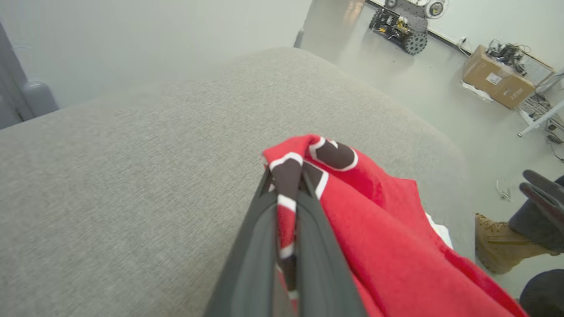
How far from the camera would you say the cardboard box at (497,76) is (feet)? Number only.
6.3
At what distance from the camera does the surface at (449,43) appear (feet)? Number only.
9.2
Tell me which of the surface at (469,20) and the surface at (103,236) sits nearer to the lens.
surface at (103,236)
Looking at this photo, what's the depth of the surface at (157,93) (feet)? Number only.
0.9
I want to know how far the surface at (479,185) is from the camera. I need it in feet. Number only.
3.6
whats closer to the camera the surface at (324,66) or the surface at (441,84)
surface at (324,66)
The cardboard box at (497,76) and the surface at (469,20): distance (feet)? Number only.
3.8
